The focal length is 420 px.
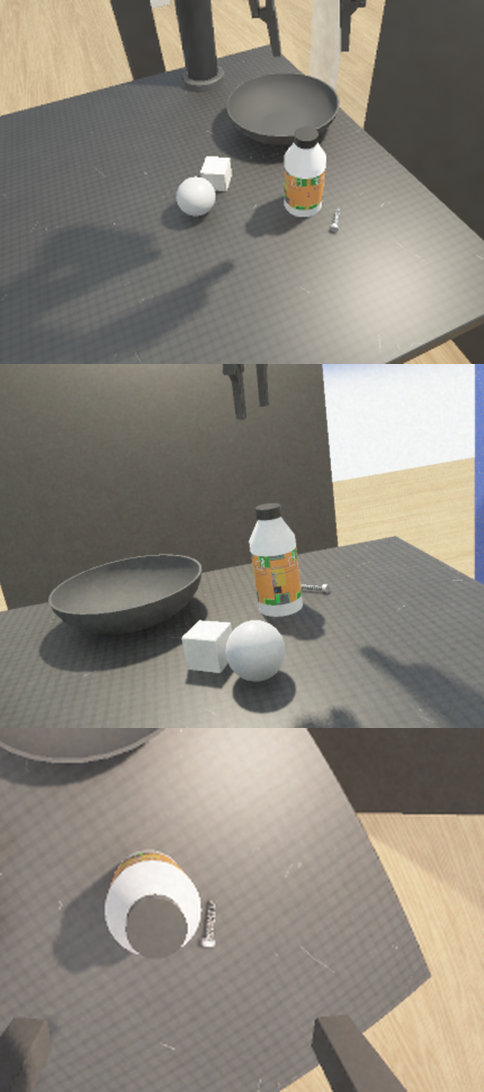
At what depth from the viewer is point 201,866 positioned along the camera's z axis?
0.33 metres

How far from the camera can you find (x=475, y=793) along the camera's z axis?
63.0 centimetres

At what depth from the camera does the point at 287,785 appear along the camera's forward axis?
13.13 inches

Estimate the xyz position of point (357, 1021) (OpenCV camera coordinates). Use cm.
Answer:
(11.5, 11.1, 40.2)

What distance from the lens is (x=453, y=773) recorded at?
0.65m

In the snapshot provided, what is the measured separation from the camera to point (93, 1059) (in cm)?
34.4

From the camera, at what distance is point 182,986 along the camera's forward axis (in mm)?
349

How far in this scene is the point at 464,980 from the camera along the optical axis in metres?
1.50

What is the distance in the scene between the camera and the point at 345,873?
0.36 meters

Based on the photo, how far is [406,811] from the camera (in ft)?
2.85
